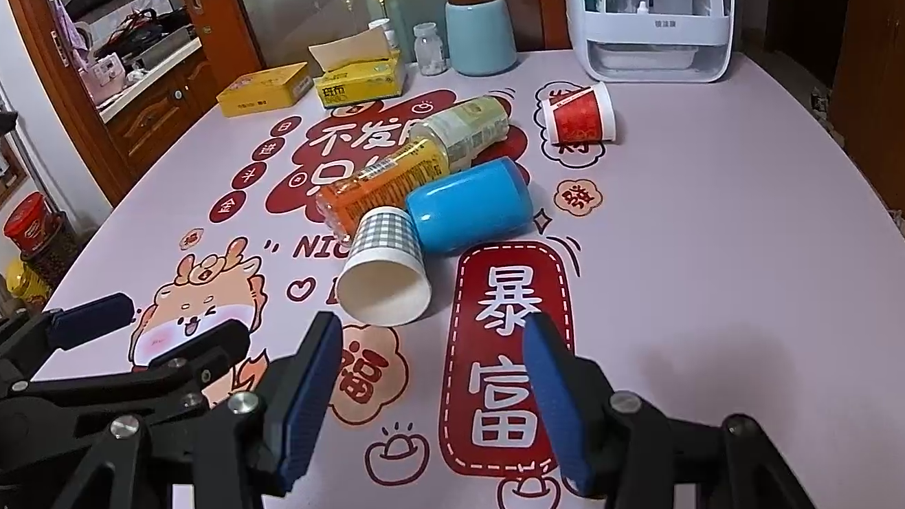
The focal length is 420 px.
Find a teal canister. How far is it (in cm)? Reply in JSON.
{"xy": [478, 21], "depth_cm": 60.0}
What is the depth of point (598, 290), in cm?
32.1
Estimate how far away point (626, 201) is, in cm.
38.9
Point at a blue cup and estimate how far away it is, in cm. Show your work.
Position in the image: (482, 204)
Endpoints: (415, 227), (527, 188)
Apparent size = √((527 − 415)² + (227 − 188)²) = 119 px
True size ≈ 10.1 cm
Depth = focal length × true size / apparent size = 420 × 10.1 / 119 = 35.6 cm
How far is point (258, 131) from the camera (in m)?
0.683
